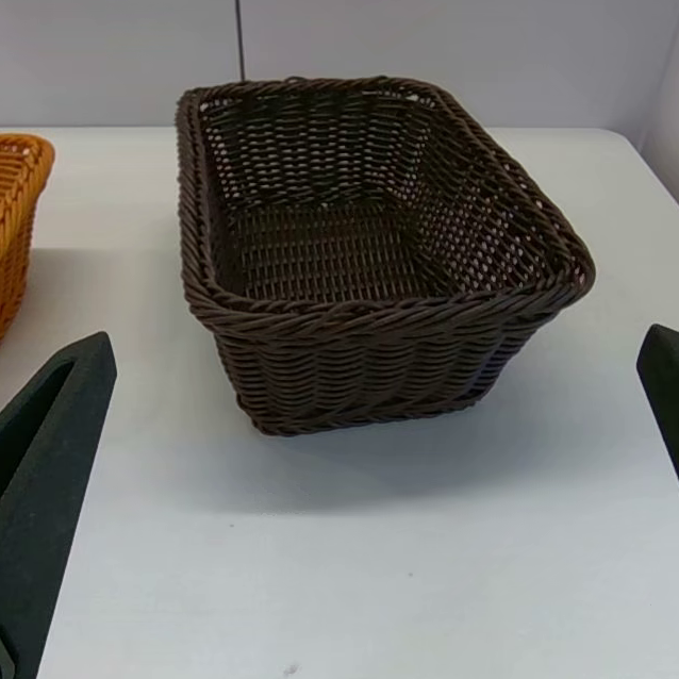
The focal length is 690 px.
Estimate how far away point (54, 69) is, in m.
0.656
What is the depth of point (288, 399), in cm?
33.4
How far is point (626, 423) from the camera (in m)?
0.367
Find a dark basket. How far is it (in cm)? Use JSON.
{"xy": [383, 251], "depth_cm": 49.0}
